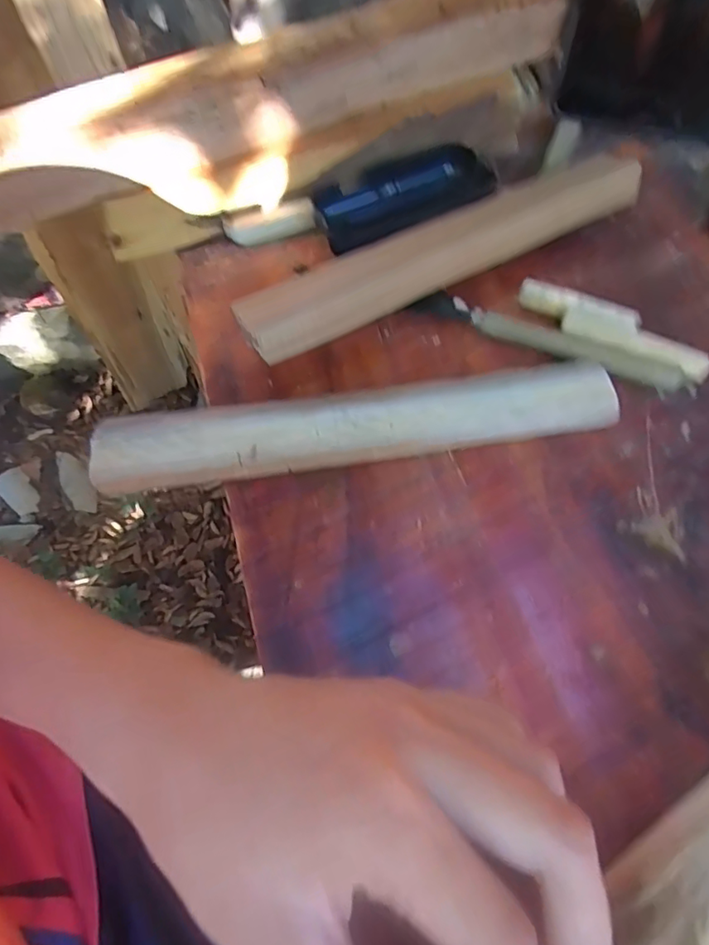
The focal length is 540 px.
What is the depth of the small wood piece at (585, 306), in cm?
29.3
